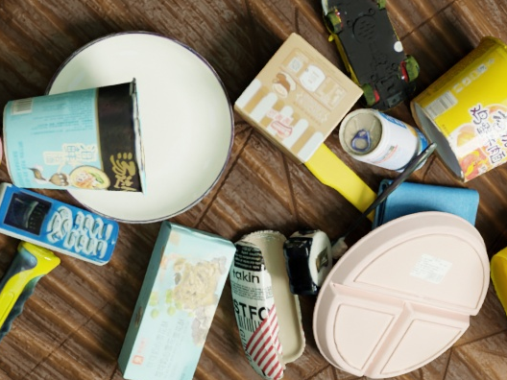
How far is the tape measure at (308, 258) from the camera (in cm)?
97.7
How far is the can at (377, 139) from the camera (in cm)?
93.6
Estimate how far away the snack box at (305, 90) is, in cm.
90.9
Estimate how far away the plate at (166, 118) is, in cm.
89.4
